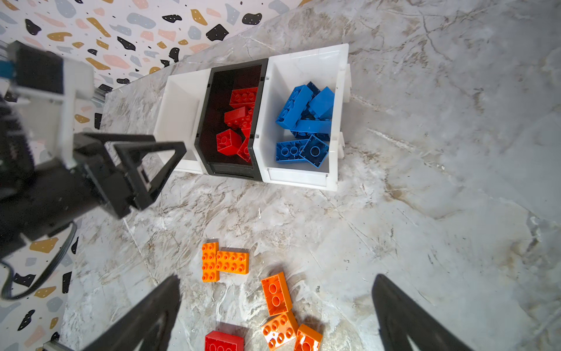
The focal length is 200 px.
If the robot must push one through a tight opening, which is the safer choice, the white bin at 320,66 or the orange lego at 275,289?

the orange lego

At the same range, which of the orange lego at 275,289 or the white bin at 320,66 would return more points to a depth camera?

the white bin

